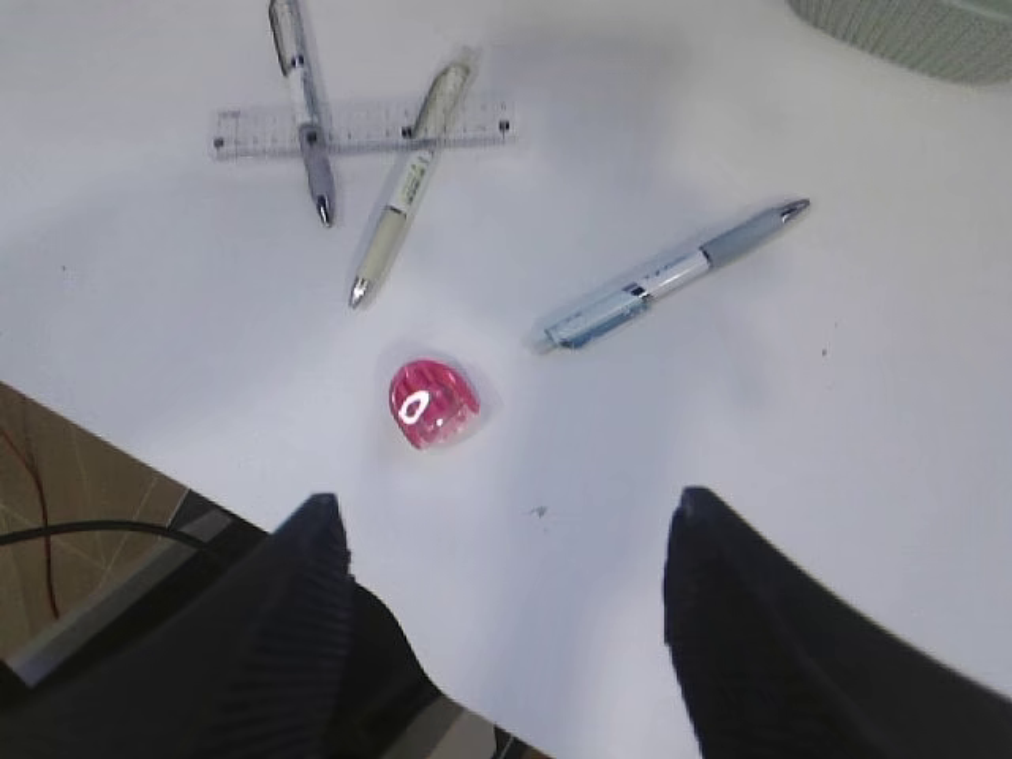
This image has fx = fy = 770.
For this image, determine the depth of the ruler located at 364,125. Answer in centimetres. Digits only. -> 40
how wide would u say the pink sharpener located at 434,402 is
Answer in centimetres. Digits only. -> 4
